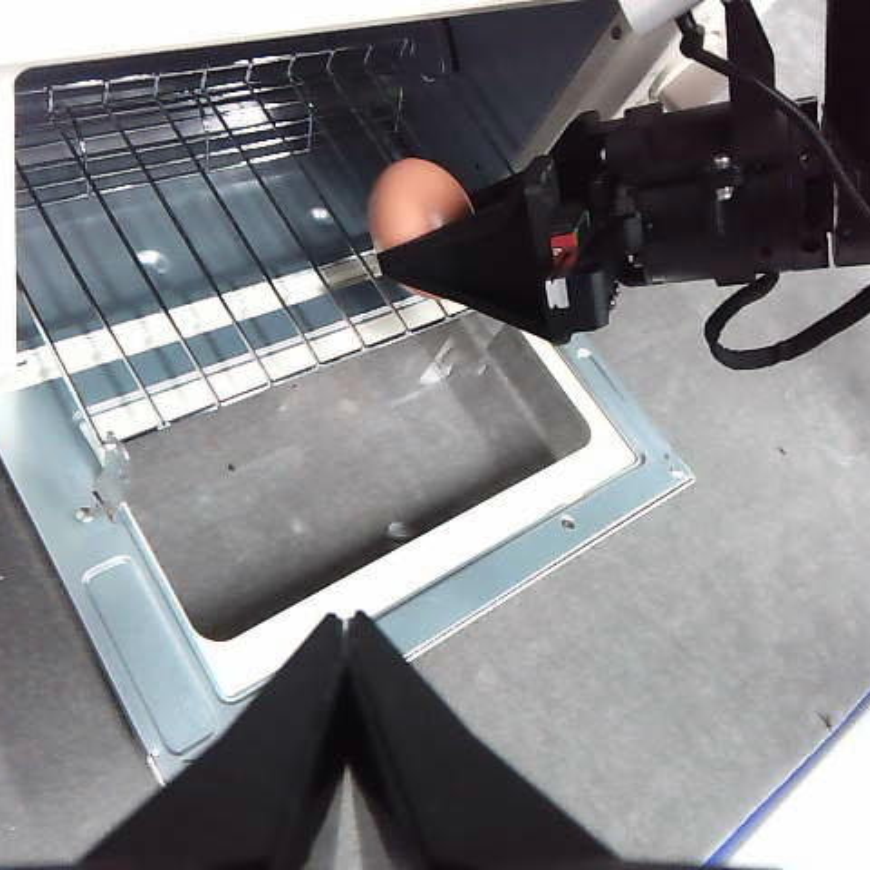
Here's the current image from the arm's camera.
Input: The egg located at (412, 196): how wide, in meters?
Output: 0.040 m
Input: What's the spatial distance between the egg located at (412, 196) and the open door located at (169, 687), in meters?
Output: 0.222 m
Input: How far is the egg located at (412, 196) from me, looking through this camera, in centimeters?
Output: 35.2 cm
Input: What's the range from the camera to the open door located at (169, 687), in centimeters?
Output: 30.8 cm
